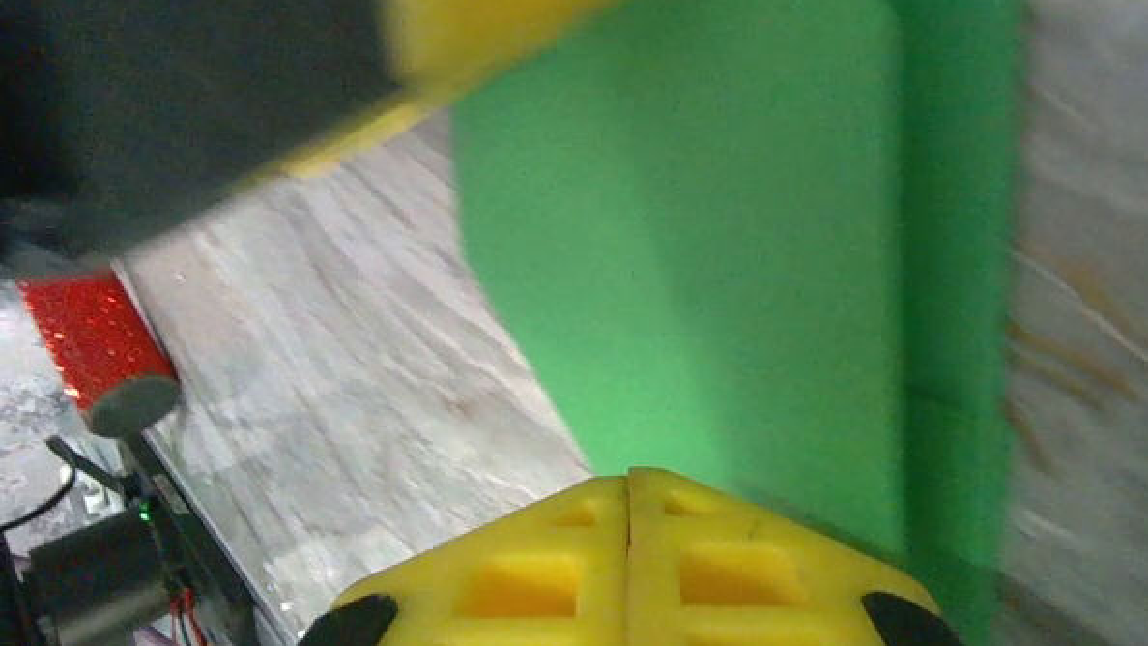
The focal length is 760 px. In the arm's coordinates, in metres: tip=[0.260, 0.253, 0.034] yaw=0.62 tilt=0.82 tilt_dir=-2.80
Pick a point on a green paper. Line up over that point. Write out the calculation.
Green paper: at (681, 176)
Spot straight below the gripper: (726, 452)
Gap right in the picture ≈ -0.007 m
Gap up in the picture ≈ 0.038 m
Picture right, in the arm's axes = (cos(yaw), sin(yaw)) = (cos(0.62), sin(0.62)) = (0.814, 0.581)
Picture up, in the arm's axes = (-sin(yaw), cos(yaw)) = (-0.581, 0.814)
Move = gap right × picture right + gap up × picture up = -0.007 × (0.814, 0.581) + 0.038 × (-0.581, 0.814) = (-0.028, 0.027) m
Goal = tip + move = (0.260, 0.253) + (-0.028, 0.027) = (0.232, 0.280) m
Length of the move = √((-0.028)² + 0.027²) = 0.039 m
Already lined up (within 0.02 m)? 0.039 ≥ 0.02, so no
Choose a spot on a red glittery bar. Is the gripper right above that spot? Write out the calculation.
Red glittery bar: at (91, 329)
Spot straight below the gripper: (726, 452)
Gap right in the picture ≈ -0.344 m
Gap up in the picture ≈ -0.067 m (measured parallel to the ground, though from here the point appears above the landing spot)
Picture right, in the arm's axes = (cos(yaw), sin(yaw)) = (cos(0.62), sin(0.62)) = (0.814, 0.581)
Picture up, in the arm's axes = (-sin(yaw), cos(yaw)) = (-0.581, 0.814)
Move = gap right × picture right + gap up × picture up = -0.344 × (0.814, 0.581) + (-0.067) × (-0.581, 0.814) = (-0.241, -0.254) m
Goal = tip + move = (0.260, 0.253) + (-0.241, -0.254) = (0.019, -0.001) m
Length of the move = √((-0.241)² + (-0.254)²) = 0.350 m
Lined up (within 0.02 m)? 0.350 ≥ 0.02, so no
